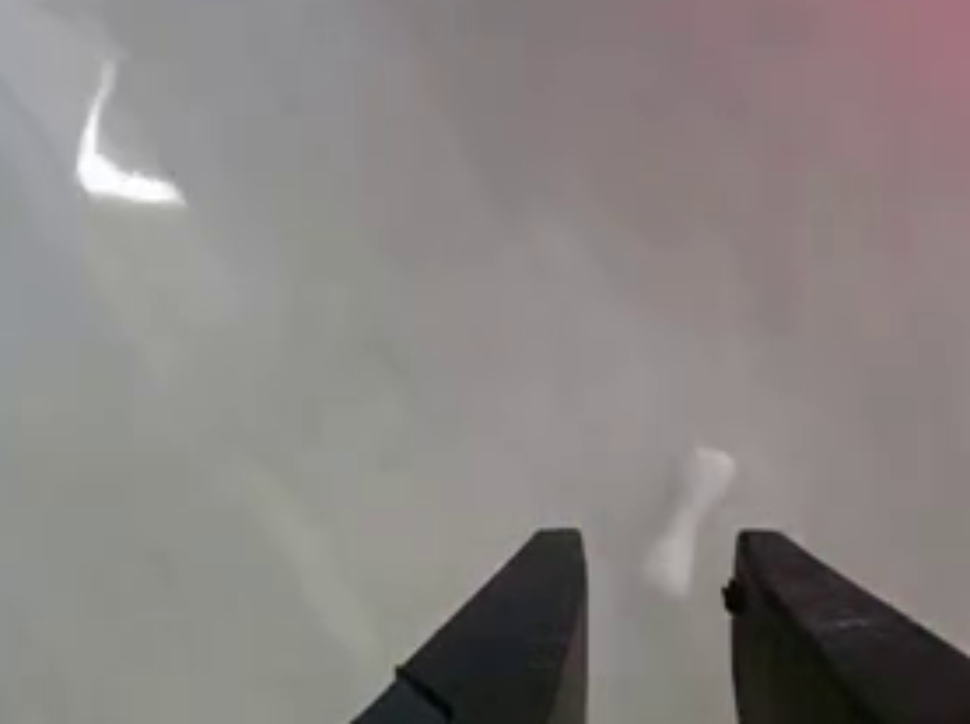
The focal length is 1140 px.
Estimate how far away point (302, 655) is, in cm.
19.3
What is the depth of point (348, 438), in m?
0.200
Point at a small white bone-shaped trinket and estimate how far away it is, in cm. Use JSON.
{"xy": [688, 522], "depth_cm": 18.9}
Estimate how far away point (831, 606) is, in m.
0.088
